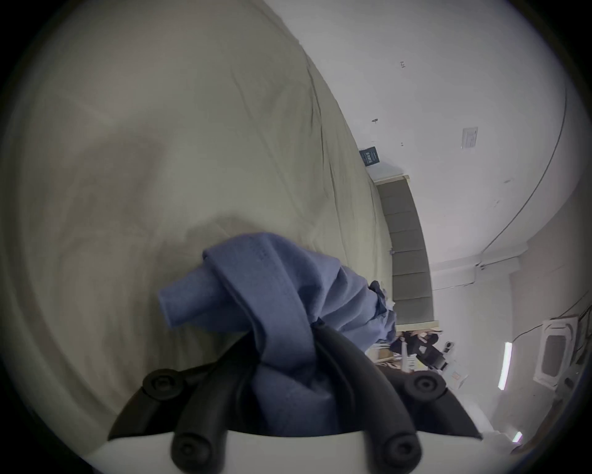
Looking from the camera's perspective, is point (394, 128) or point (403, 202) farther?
point (403, 202)

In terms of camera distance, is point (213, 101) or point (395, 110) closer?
point (213, 101)

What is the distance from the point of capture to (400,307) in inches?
36.48

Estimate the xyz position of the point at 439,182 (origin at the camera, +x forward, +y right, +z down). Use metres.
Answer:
(1.320, 1.436, -0.557)

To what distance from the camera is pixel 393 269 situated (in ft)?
3.459

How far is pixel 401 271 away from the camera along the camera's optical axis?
1021 millimetres

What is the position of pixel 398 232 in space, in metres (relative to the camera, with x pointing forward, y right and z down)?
(1.128, 0.740, -0.039)

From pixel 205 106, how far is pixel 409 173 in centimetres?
170.4

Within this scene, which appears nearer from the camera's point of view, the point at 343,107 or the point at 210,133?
the point at 210,133

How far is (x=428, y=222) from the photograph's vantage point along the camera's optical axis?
74.71 inches

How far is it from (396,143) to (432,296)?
1098mm

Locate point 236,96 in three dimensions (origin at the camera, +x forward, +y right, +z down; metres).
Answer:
(0.128, -0.058, -0.138)

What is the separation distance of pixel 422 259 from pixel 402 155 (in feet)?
2.719

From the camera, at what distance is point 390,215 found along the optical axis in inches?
47.56

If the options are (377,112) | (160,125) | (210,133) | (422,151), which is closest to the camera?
(160,125)

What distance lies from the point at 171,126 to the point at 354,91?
111.7 centimetres

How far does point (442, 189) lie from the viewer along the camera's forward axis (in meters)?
1.408

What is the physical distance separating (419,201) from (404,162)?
2.324 ft

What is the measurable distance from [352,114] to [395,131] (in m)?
0.352

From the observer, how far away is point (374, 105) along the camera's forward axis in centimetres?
81.8

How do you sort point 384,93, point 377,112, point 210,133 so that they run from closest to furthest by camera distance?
1. point 210,133
2. point 384,93
3. point 377,112

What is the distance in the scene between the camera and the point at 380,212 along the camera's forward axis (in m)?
1.053

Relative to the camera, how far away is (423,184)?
4.598 ft
